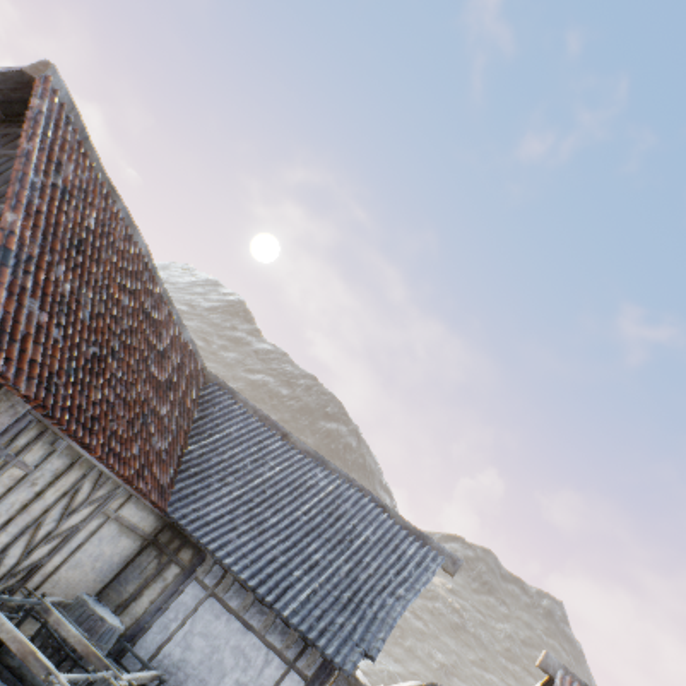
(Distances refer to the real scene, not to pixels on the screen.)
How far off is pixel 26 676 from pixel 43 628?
28.9 inches

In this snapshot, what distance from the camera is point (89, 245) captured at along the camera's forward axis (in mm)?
8117

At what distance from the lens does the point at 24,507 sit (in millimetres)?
7108

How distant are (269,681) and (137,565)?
10.6ft

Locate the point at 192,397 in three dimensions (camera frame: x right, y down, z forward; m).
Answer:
(-3.33, 1.32, 12.63)

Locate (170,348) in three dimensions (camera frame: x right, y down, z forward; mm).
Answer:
(-3404, 187, 11387)

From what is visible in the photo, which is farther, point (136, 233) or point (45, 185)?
point (136, 233)

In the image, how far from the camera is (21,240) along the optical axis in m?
6.36

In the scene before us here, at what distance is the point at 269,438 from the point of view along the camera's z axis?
12892 mm

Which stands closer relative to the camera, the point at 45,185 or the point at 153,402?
the point at 45,185

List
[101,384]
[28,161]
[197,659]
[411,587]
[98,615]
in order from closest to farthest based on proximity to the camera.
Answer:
[28,161]
[101,384]
[98,615]
[197,659]
[411,587]

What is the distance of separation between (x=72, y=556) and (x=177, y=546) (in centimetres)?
218

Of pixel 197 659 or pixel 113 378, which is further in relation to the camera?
pixel 197 659

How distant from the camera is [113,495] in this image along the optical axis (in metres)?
8.49

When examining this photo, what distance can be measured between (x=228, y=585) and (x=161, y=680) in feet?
5.71

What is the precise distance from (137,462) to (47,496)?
4.95ft

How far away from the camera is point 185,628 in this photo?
956 centimetres

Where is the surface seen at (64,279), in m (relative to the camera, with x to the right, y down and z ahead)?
(-3.43, -0.73, 7.26)

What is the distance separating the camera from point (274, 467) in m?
12.0

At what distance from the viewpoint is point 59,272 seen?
710 centimetres

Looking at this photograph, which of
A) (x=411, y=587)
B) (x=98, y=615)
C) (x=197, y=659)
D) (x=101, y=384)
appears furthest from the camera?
(x=411, y=587)

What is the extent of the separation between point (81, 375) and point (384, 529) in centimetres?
698

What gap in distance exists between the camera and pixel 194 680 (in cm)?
911
